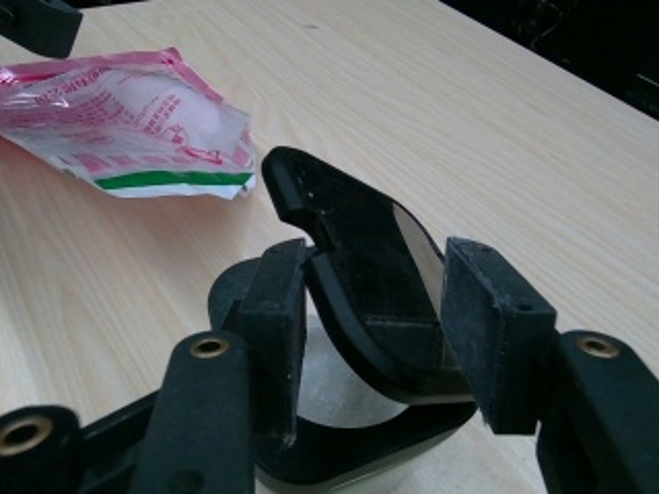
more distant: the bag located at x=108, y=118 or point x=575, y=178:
Point x=575, y=178.
